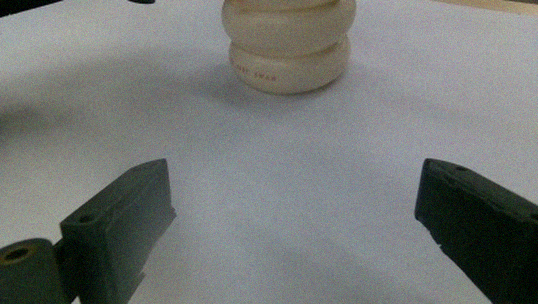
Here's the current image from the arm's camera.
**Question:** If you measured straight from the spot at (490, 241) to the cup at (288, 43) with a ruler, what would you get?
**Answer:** 158 mm.

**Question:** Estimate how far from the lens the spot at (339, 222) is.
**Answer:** 143 mm.

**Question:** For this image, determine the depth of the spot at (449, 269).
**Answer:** 123 mm.

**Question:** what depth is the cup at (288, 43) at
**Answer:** 186 mm.

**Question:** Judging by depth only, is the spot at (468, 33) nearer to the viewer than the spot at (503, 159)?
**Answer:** No.

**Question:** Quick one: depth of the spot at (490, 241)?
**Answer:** 67 mm.

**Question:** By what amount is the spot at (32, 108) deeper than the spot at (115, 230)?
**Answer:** 180 mm.

